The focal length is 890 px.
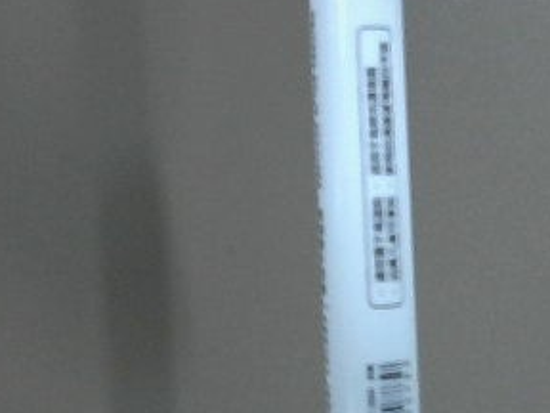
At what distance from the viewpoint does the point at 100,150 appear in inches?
9.37

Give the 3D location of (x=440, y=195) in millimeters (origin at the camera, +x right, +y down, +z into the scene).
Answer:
(46, -3, 245)

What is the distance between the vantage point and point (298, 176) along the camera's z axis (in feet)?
0.79

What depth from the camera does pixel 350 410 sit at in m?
0.14

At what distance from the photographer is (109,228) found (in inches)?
9.35

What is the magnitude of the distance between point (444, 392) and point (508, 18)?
0.350ft

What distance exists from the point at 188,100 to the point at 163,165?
19 mm

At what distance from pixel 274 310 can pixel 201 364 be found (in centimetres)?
2.4

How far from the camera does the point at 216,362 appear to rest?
23.9 cm

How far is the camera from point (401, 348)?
0.14m

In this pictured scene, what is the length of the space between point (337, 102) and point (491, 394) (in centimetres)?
13.9

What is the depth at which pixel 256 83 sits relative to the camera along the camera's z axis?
242 mm

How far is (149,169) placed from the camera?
239 millimetres

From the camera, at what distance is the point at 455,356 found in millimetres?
243

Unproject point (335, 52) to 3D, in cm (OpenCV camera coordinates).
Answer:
(0.9, -2.3, 13.3)

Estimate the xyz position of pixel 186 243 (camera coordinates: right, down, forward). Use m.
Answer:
(-0.024, 0.010, 0.239)

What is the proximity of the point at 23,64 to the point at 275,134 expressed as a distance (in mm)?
69

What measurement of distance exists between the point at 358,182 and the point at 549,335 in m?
0.14
